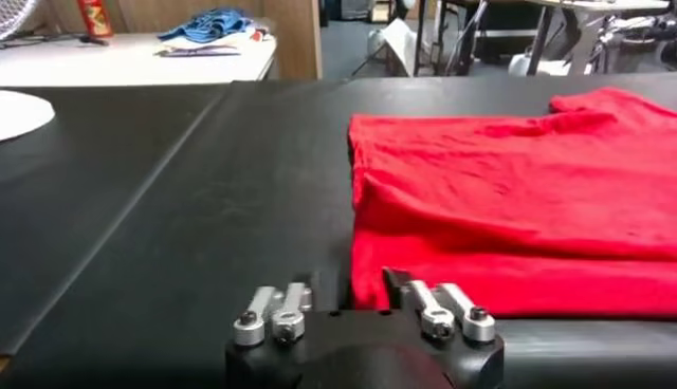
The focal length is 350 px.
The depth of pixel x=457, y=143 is 0.423 metres.
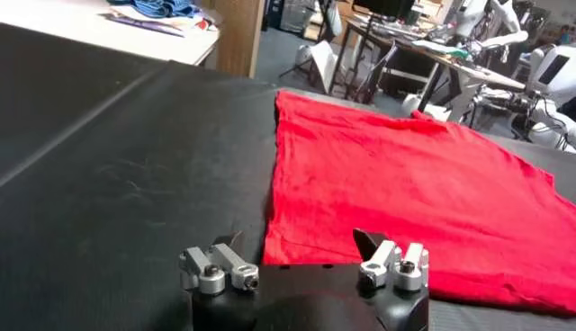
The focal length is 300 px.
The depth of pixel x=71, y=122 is 0.348 metres.
